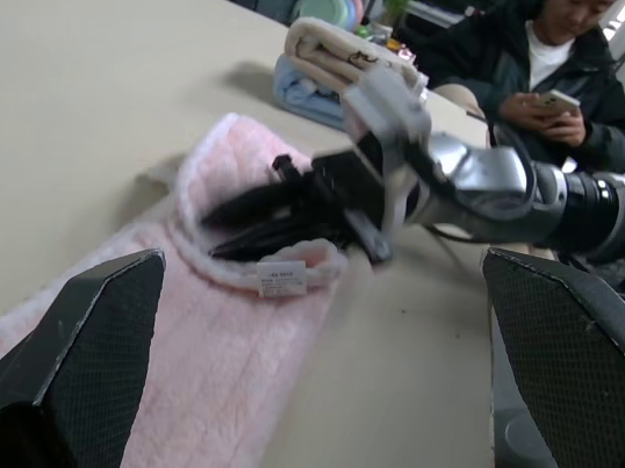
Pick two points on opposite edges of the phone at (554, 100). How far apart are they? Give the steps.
Actual span: about 8.1 cm
Edge pixels: (542, 94), (578, 111)
Apparent span = sqrt((578 - 542)^2 + (111 - 94)^2) = 40 px
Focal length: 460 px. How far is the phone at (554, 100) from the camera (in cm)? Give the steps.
Distance from the camera = focal length * actual span / apparent span = 460 * 8.1 / 40 = 93.2 cm
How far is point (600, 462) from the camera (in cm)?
6.5
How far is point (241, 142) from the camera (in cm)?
30.2
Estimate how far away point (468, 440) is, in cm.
21.8
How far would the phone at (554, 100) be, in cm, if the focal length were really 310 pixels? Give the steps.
Distance from the camera = focal length * actual span / apparent span = 310 * 8.1 / 40 = 62.8 cm
